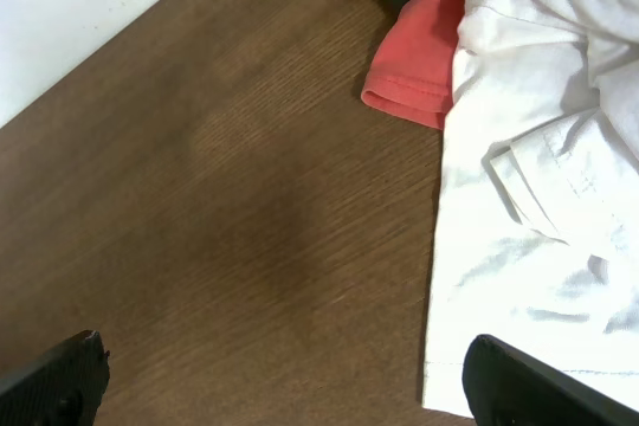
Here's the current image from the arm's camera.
Straight-line distance, gripper fingertips to the white garment at (550, 282)? (in centimeters)
Answer:
14.0cm
Please find the distance between the red garment at (408, 82) and the gripper's fingertips. (in centimeters)
Answer:
16.3cm
